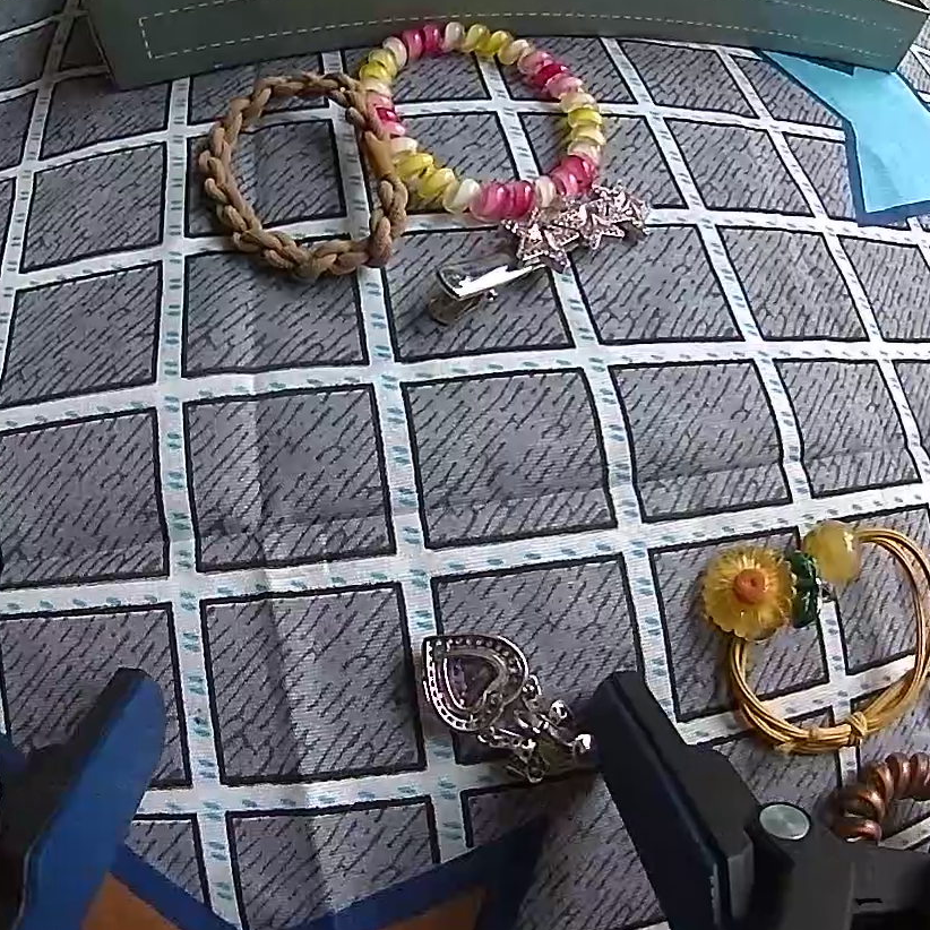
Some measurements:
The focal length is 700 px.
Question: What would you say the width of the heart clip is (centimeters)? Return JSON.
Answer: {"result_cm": 1.6}

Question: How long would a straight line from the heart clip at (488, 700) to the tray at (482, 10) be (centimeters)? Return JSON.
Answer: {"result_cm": 17.7}

